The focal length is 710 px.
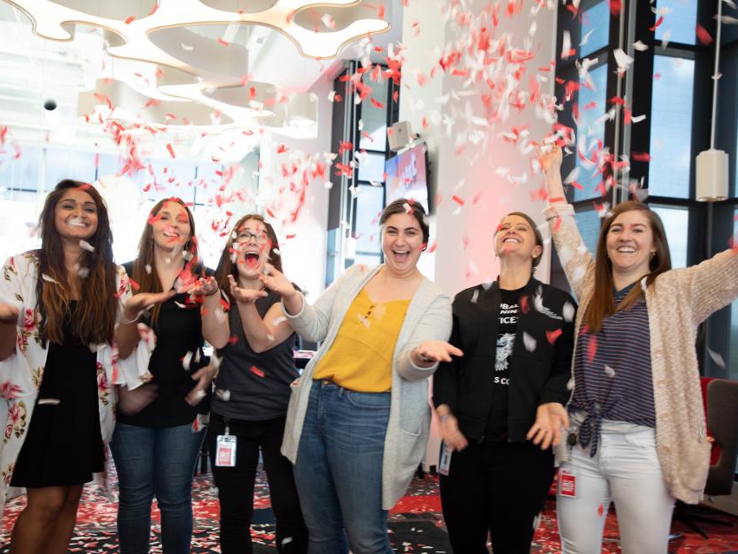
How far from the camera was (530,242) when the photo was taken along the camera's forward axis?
8.45ft

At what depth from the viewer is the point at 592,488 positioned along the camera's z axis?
234cm

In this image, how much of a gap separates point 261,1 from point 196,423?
10.6 ft

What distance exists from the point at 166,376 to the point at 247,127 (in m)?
6.91

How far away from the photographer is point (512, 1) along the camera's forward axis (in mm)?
6113

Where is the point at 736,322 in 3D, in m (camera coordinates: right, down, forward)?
(2.86, 0.35, 5.60)

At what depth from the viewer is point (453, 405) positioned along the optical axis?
246 cm

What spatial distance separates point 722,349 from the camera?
567cm

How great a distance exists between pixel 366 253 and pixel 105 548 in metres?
8.09

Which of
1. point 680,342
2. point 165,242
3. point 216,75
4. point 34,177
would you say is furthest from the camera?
point 34,177

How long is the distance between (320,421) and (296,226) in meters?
10.3

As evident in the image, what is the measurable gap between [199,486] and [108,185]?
3472 millimetres

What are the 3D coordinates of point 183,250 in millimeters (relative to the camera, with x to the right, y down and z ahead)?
(-741, -104, 2827)

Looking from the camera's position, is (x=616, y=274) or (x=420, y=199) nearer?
(x=616, y=274)

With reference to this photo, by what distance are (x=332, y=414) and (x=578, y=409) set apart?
2.70ft

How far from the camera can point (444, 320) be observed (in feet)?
8.19

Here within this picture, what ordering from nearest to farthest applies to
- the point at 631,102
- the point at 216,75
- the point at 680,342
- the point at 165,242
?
the point at 680,342
the point at 165,242
the point at 631,102
the point at 216,75

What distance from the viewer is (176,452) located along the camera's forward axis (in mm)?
2638

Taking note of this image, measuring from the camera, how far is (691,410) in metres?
2.25

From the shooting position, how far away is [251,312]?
103 inches

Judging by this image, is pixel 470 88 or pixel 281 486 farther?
pixel 470 88

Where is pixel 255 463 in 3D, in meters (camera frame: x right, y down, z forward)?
(-0.43, 0.70, 2.67)

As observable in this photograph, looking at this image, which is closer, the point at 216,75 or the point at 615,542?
the point at 615,542
